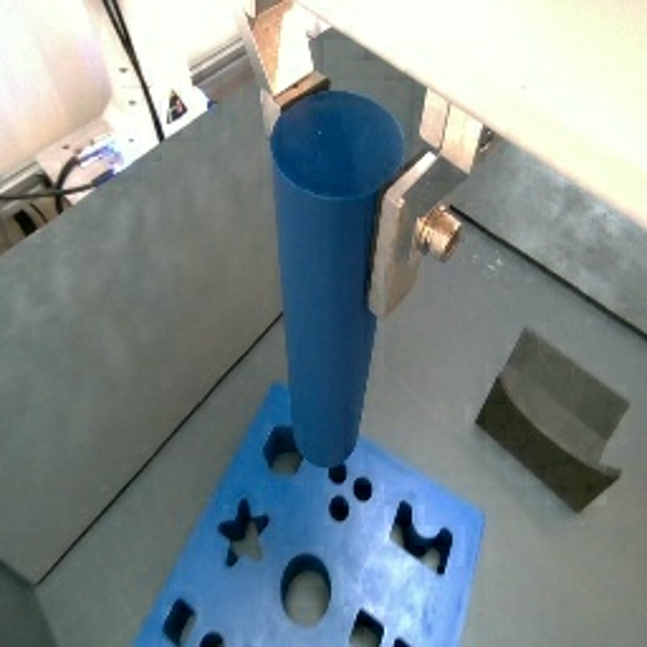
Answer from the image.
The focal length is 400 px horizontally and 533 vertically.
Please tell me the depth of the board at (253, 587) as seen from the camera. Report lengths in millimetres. From where the picture was taken, the board at (253, 587) is about 335 millimeters away.
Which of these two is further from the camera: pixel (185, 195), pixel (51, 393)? Of pixel (185, 195) and pixel (51, 393), the one sitting further away is pixel (185, 195).
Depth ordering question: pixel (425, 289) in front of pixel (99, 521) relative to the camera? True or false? False.
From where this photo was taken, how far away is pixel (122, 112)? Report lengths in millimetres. The distance between the camera and pixel (122, 112) comes out to 556 millimeters.
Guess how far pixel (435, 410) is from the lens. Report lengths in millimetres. The depth of pixel (435, 410) is 464 millimeters.
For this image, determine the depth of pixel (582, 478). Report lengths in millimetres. Pixel (582, 478) is at a depth of 379 millimeters.
